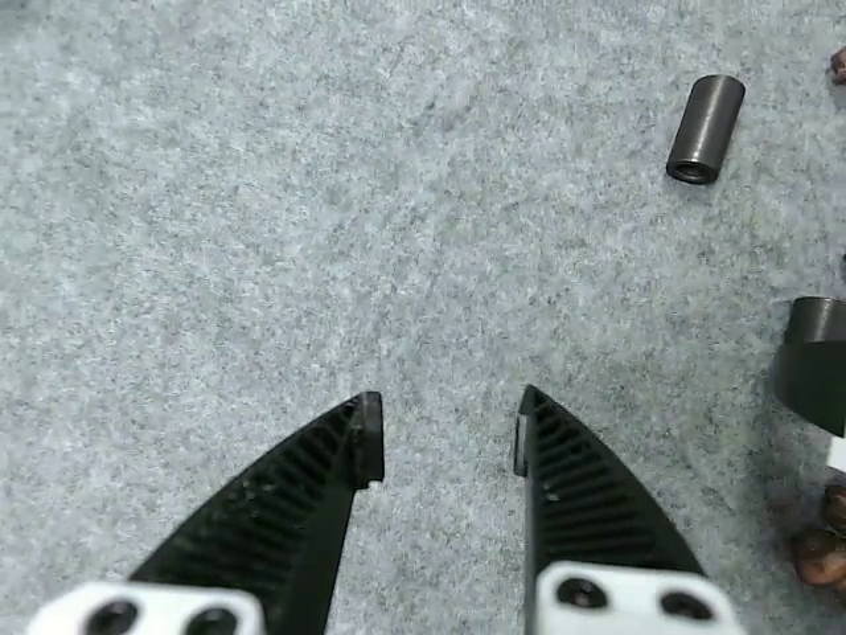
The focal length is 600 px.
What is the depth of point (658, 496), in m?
0.193
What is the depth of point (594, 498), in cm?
9.5
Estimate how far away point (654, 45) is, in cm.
20.7
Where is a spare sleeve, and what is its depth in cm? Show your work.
Pixel: (706, 126)
Endpoints: (682, 120), (732, 137)
Span in the image = √((732 - 682)² + (137 - 120)²) = 53 px
Actual span ≈ 1.6 cm
Depth = focal length × actual span / span in the image = 600 × 1.6 / 53 = 18.1 cm
